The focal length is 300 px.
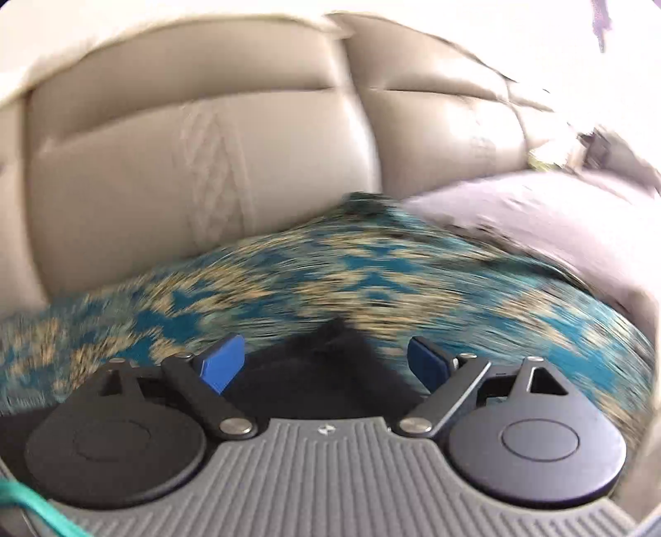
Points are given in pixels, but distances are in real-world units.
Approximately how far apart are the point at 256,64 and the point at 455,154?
49.0 cm

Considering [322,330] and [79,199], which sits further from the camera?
[79,199]

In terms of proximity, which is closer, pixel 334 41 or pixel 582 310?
pixel 582 310

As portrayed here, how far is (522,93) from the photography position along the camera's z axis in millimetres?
872

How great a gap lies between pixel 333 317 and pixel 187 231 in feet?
0.96

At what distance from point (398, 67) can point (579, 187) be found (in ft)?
1.82

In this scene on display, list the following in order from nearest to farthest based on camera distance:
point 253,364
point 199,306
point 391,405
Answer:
point 391,405 → point 253,364 → point 199,306

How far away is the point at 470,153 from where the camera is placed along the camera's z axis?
27.13 inches

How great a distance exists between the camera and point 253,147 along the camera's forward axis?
45.3 cm

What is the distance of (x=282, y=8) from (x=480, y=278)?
632 mm

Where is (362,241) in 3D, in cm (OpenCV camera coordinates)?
(4.5, -2.7, 39.1)

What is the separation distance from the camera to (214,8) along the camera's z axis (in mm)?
406

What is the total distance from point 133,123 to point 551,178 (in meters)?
0.97

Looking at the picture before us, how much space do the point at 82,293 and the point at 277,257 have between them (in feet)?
1.02

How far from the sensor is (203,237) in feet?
1.43

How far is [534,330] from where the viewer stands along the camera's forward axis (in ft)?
0.70

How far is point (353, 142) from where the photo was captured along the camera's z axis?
0.55 metres

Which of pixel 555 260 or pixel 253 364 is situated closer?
pixel 253 364

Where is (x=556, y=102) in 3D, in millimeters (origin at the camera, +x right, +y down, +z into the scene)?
(1098, -766, 1017)

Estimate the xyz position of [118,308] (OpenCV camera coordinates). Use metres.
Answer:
(-0.221, 0.049, 0.270)

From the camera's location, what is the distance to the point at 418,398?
0.17m

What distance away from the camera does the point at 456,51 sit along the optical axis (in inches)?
26.88

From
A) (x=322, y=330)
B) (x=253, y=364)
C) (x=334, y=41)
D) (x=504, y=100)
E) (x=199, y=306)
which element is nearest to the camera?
(x=253, y=364)
